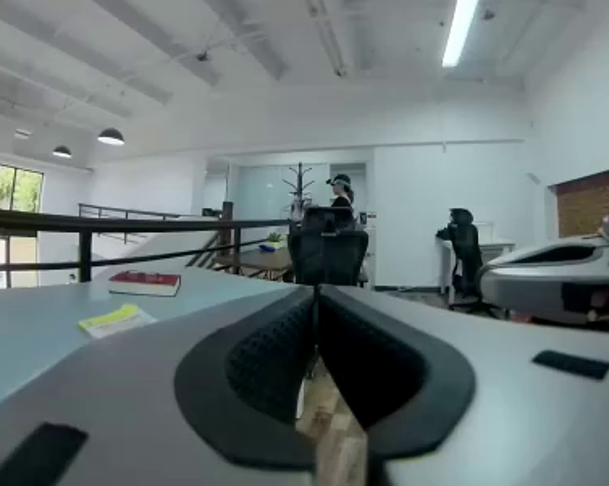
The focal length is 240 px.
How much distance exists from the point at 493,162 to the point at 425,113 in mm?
1296

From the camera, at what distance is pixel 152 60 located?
307.8cm

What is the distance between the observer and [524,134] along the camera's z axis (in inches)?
104.98

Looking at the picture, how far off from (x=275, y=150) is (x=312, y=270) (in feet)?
9.928

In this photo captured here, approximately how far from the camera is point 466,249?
217.0 cm

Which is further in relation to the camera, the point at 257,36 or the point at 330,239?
the point at 257,36

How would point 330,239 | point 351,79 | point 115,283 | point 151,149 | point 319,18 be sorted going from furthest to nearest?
point 151,149
point 351,79
point 319,18
point 330,239
point 115,283

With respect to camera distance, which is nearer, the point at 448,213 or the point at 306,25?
the point at 306,25

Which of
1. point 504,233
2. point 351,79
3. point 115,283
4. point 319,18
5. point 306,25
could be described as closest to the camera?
point 115,283

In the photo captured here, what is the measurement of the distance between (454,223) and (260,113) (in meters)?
3.650

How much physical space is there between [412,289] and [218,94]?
16.569ft

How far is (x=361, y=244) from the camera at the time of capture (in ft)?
5.076

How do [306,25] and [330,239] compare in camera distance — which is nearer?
[330,239]

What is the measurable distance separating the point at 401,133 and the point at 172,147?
459.3 centimetres

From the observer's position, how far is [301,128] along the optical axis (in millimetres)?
3784

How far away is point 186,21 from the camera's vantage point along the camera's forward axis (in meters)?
2.301

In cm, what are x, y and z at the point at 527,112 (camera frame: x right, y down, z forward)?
(358.9, -182.8, 260.1)

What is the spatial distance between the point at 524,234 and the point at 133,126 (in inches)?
325.10

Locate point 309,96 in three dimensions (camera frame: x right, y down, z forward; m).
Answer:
(0.066, -2.525, 3.679)

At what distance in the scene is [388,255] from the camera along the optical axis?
354.8cm

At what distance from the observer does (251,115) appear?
403.2cm

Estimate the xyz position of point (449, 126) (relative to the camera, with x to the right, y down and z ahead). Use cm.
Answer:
(224.7, -166.8, 304.3)

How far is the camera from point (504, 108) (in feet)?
8.911
